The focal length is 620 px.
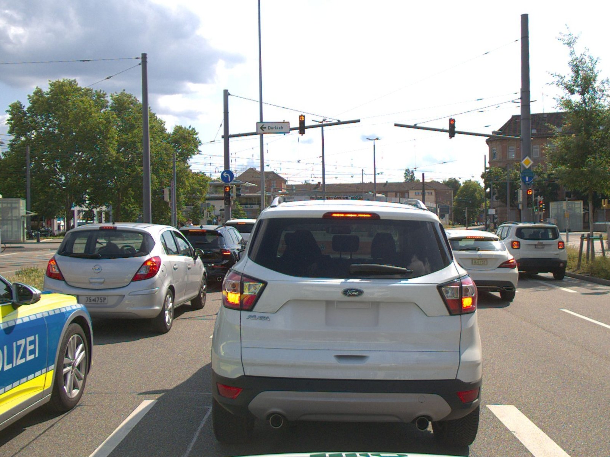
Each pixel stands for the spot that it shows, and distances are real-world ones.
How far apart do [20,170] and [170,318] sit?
79.5m

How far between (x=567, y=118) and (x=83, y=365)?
18.0m

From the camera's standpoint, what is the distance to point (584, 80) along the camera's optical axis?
1984 centimetres

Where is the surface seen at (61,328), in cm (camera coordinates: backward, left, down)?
(-451, 175, 69)

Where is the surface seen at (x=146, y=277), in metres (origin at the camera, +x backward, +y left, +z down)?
(-8.33, 2.13, 0.62)

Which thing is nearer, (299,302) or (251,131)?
(299,302)

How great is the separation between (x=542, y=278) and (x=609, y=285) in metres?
2.52

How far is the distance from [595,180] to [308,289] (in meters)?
17.2

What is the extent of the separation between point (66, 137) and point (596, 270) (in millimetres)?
74190

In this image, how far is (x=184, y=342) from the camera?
7.93 m

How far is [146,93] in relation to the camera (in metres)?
21.7

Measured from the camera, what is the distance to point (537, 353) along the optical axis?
295 inches

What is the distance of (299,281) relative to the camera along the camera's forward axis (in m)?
3.59

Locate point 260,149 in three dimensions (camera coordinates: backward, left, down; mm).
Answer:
(-35163, 2515, -4271)

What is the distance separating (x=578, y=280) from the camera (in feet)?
57.8

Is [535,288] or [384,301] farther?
[535,288]

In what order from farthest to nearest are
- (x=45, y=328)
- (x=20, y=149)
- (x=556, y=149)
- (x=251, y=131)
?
(x=20, y=149)
(x=251, y=131)
(x=556, y=149)
(x=45, y=328)

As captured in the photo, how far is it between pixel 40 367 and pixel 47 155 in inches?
3183

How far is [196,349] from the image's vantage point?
7.63m

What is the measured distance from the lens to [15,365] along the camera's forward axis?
13.1 feet

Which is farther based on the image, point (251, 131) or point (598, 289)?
point (251, 131)

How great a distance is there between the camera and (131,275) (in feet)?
27.1

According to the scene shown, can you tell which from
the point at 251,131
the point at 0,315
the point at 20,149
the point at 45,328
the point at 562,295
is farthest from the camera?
the point at 20,149
